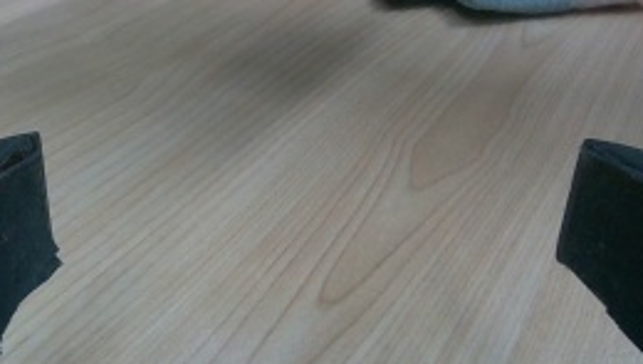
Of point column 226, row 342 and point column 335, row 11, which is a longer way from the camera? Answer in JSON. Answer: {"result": "point column 335, row 11"}
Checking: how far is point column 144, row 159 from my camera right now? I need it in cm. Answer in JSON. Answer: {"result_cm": 19.7}
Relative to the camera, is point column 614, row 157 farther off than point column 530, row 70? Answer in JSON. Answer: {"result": false}
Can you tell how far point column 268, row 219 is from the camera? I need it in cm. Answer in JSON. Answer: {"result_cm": 17.8}
